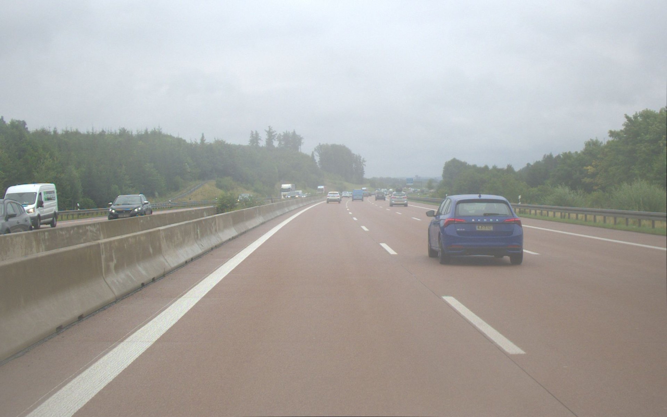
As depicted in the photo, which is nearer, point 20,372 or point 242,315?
point 20,372

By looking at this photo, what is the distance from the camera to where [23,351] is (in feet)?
35.2

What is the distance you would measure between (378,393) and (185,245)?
15.4m

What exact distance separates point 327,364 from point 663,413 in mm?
3316

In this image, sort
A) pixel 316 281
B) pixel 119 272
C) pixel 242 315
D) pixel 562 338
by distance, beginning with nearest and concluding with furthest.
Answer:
pixel 562 338 → pixel 242 315 → pixel 119 272 → pixel 316 281

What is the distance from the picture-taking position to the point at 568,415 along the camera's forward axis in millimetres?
8249

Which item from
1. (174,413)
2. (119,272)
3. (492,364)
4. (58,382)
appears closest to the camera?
(174,413)

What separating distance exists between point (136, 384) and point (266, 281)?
10461mm

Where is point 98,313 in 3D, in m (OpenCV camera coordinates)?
(-2.77, 1.29, 14.18)

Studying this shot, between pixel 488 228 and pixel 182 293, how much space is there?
7168 millimetres

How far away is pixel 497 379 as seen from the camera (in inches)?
386

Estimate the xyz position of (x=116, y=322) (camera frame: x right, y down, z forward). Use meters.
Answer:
(-2.53, 1.38, 13.99)

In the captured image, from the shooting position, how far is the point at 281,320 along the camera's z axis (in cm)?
1413

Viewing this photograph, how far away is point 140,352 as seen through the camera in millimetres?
11369

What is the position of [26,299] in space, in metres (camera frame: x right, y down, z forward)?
(-2.96, 0.91, 11.58)

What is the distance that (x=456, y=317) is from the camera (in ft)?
48.0

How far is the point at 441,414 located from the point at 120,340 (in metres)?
5.03

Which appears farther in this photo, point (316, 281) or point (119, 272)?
point (316, 281)

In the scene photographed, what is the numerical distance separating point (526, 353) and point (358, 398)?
3.04 meters

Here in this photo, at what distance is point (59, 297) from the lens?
1284 centimetres

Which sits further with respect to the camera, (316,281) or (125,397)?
(316,281)

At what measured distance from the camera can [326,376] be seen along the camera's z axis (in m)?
9.95

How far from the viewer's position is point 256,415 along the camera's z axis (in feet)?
27.1
